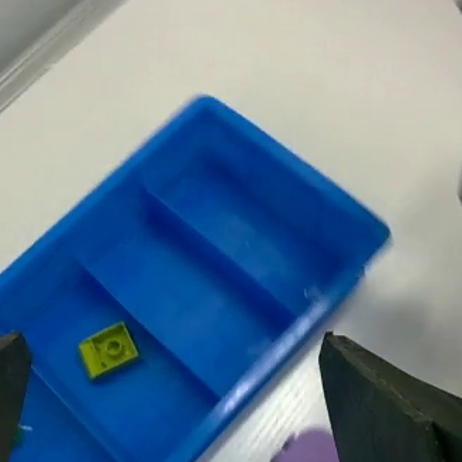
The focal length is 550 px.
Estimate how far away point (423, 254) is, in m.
0.478
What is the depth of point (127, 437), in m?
0.442
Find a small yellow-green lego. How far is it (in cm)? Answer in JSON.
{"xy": [109, 350], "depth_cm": 45.7}
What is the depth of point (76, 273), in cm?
48.3
